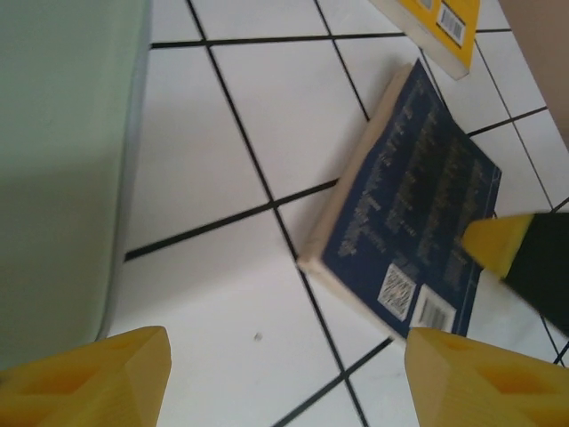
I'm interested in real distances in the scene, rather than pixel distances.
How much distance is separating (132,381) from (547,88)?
51.4cm

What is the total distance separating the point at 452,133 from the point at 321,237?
16.1 cm

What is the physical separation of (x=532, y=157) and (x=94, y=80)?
0.394 meters

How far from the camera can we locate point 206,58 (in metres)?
0.197

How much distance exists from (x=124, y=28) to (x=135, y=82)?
3.1cm

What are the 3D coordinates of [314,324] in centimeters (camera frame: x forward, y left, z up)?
(18.8, -1.7, -5.8)

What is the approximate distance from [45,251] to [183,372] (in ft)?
0.247

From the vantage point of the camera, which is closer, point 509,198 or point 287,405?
point 287,405

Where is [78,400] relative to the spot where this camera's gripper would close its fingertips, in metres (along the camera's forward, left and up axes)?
(-0.035, 0.036, 0.003)

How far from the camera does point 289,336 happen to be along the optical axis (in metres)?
0.179

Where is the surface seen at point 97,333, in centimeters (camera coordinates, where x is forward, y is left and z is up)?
(14.0, 7.4, -4.7)

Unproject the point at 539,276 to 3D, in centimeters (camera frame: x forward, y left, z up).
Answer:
(15.3, -11.3, -2.7)

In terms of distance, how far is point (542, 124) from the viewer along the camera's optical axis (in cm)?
38.5

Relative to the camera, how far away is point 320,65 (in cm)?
23.9

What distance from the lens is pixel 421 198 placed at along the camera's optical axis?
0.781 ft

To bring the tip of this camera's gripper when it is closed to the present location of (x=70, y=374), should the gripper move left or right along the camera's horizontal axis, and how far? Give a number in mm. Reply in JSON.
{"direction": "left", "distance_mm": 46}

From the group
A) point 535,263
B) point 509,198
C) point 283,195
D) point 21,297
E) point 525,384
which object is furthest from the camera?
point 509,198

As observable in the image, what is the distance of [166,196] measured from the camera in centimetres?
16.7

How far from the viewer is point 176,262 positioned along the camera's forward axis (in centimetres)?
16.2

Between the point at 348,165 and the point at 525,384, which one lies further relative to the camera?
the point at 348,165

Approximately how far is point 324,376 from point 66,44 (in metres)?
0.206

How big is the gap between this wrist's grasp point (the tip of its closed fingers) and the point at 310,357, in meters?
0.098

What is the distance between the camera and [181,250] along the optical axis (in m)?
0.165

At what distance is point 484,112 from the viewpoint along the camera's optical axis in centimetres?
33.0

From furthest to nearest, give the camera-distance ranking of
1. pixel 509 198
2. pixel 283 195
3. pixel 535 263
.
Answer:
pixel 509 198, pixel 283 195, pixel 535 263

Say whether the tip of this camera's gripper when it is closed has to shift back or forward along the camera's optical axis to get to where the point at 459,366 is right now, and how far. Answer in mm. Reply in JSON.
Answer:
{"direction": "back", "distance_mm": 24}

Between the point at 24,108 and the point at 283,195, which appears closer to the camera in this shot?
the point at 24,108
